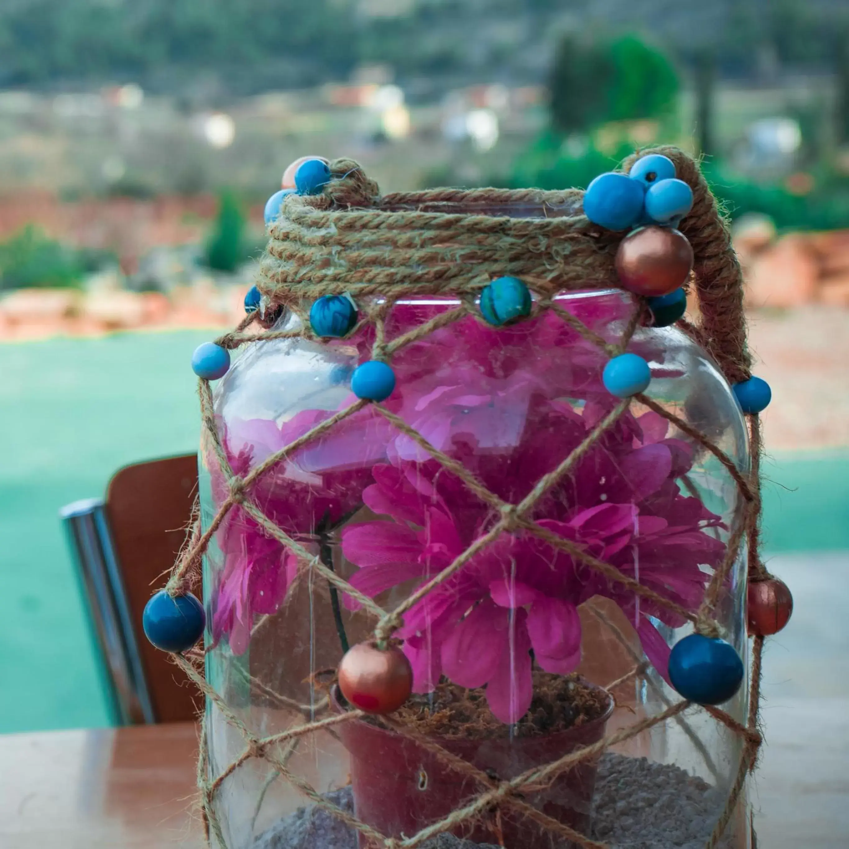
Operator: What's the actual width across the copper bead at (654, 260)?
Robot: I'd say 2.4 cm.
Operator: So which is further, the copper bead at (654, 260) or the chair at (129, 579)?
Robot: The chair is further away.
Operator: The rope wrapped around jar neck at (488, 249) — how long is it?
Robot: Estimated 15.2 cm.
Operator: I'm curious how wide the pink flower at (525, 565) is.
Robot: 11.5 cm wide.
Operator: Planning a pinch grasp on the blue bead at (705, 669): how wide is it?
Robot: I'd put it at 2.1 cm.
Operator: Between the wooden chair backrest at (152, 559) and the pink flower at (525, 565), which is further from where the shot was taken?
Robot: The wooden chair backrest is further.
